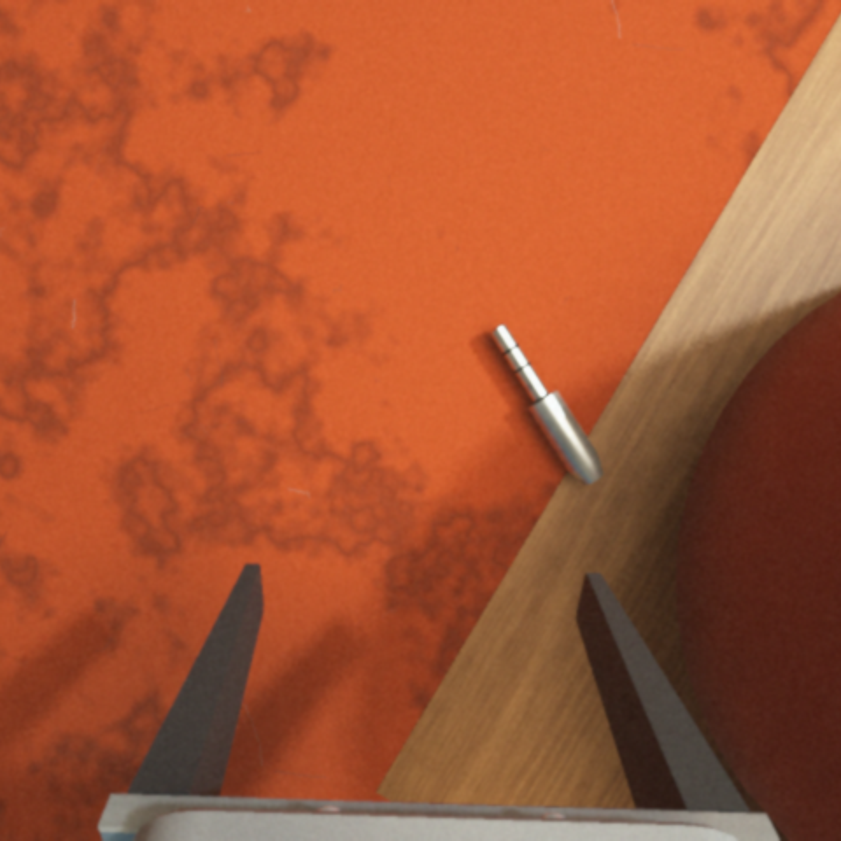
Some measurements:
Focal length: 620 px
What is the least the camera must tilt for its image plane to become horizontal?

approximately 3°

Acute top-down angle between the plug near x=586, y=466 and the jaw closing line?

approximately 56°

